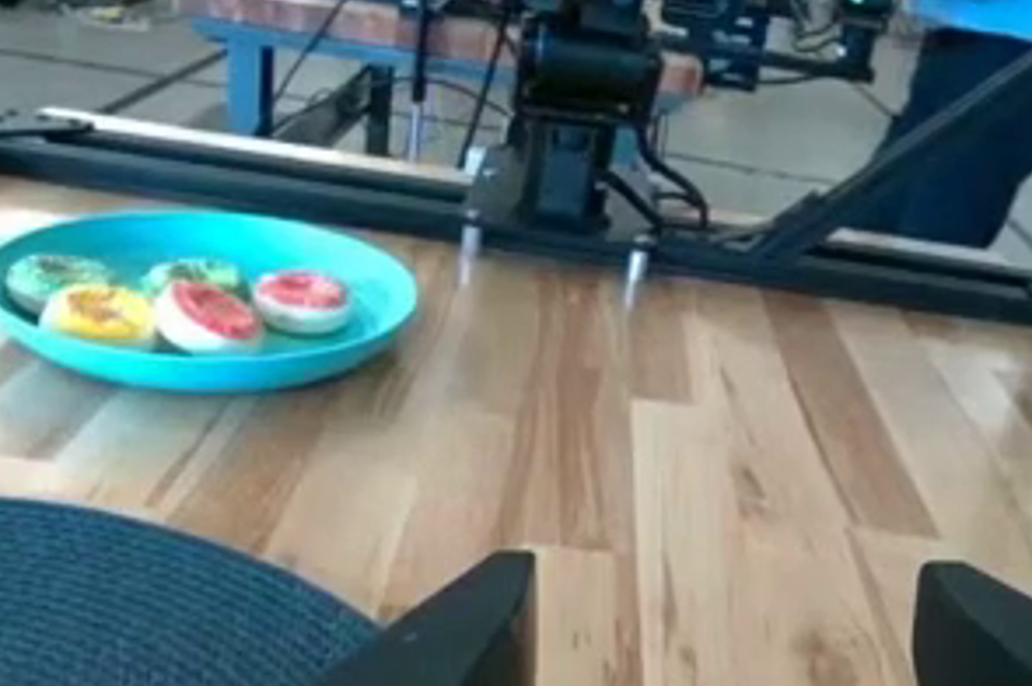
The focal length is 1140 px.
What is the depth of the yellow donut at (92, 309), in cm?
49.9
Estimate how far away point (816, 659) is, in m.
0.401
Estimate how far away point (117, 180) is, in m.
0.731
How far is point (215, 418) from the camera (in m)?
0.482
